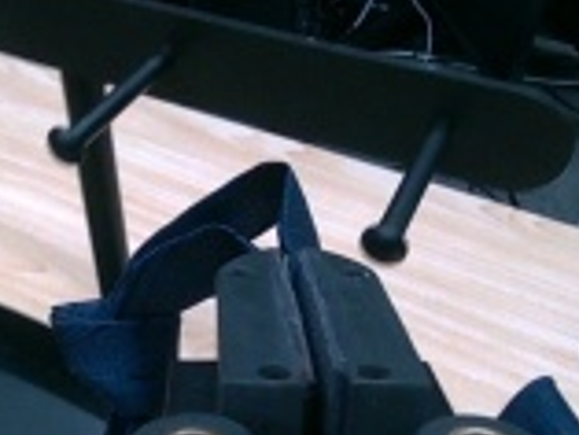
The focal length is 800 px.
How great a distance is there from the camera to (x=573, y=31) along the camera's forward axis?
1928 millimetres

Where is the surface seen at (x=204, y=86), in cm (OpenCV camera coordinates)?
(-2.0, -3.0, 19.0)

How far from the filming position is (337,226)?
1.430 feet

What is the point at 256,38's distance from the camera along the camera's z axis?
178 millimetres

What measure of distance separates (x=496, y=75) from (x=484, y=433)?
5.323 ft

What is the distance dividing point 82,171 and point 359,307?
0.509 feet

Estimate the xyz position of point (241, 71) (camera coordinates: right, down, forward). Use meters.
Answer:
(-0.011, -0.032, 0.183)

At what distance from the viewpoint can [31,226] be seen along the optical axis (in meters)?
0.434

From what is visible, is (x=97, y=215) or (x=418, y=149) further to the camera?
(x=97, y=215)

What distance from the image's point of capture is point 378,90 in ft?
0.566

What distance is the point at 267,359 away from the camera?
8.2 centimetres

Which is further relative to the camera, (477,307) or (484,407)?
(477,307)

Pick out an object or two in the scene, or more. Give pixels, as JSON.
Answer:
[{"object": "dark blue fabric strap", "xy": [182, 282]}]

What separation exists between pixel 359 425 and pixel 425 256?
1.140 feet

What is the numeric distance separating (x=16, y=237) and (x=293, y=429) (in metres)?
0.378

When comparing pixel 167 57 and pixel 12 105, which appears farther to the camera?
pixel 12 105

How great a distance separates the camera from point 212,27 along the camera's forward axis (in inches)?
7.11

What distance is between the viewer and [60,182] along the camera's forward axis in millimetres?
468
